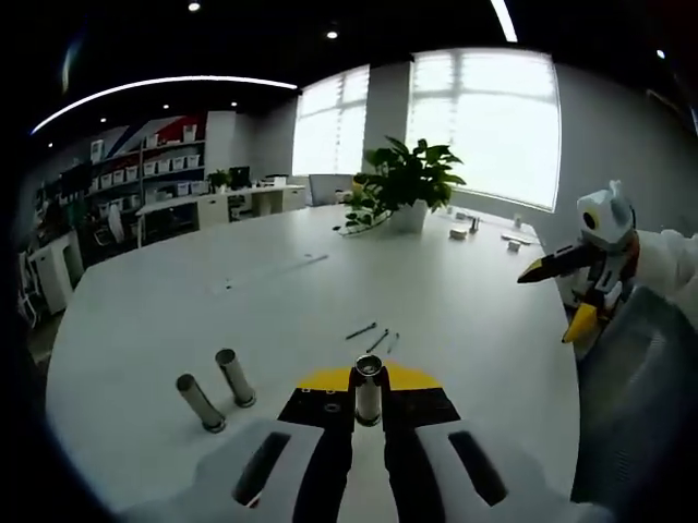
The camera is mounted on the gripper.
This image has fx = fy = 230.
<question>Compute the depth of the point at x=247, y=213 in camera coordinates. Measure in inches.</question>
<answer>149.8</answer>
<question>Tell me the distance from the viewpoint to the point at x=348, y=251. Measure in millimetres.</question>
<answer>610</answer>
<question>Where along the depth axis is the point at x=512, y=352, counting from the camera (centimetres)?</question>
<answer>26.5</answer>
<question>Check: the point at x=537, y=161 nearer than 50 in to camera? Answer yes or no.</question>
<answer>No.</answer>
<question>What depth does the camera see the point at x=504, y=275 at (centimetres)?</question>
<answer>52.4</answer>
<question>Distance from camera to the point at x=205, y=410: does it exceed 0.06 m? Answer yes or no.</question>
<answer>Yes.</answer>
